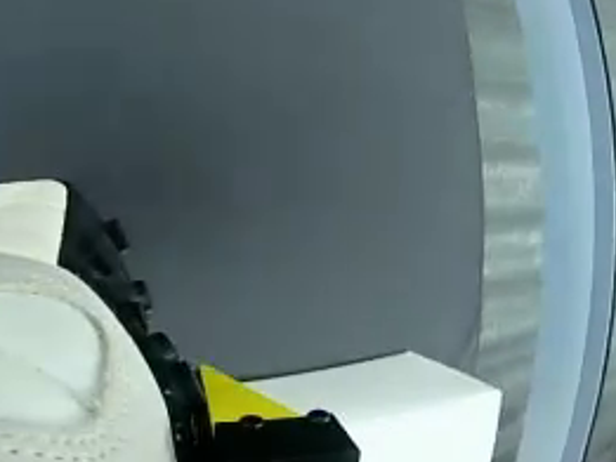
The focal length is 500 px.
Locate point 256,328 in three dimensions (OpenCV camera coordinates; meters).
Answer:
(-0.045, 0.089, 0.449)

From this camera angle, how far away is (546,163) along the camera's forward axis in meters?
0.871

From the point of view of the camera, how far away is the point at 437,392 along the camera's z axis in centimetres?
40.6

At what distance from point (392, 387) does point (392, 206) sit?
181 millimetres

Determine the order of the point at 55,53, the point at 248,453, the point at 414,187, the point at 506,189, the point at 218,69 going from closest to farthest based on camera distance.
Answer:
the point at 248,453
the point at 55,53
the point at 218,69
the point at 414,187
the point at 506,189

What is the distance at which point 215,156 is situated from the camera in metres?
0.424

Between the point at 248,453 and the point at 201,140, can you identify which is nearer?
the point at 248,453

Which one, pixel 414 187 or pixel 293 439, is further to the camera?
pixel 414 187

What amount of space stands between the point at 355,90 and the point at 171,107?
18.7cm

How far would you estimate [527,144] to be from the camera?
606mm

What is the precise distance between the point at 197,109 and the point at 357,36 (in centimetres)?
19.0

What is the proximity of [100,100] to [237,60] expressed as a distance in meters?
0.130

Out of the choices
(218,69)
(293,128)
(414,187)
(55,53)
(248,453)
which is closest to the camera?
(248,453)

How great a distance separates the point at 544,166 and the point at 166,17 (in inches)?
29.68

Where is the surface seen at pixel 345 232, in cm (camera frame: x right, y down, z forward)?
(3.7, 0.2, 48.4)

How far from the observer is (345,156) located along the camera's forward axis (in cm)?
48.1

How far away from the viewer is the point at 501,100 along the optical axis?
581 millimetres

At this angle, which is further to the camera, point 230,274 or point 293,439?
point 230,274

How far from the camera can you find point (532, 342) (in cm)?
63.2

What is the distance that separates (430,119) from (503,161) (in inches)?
5.06

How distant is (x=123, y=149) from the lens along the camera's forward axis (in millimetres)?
389

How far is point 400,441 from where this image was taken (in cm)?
35.7

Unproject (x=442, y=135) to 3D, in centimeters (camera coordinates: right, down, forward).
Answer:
(15.3, -10.0, 53.5)
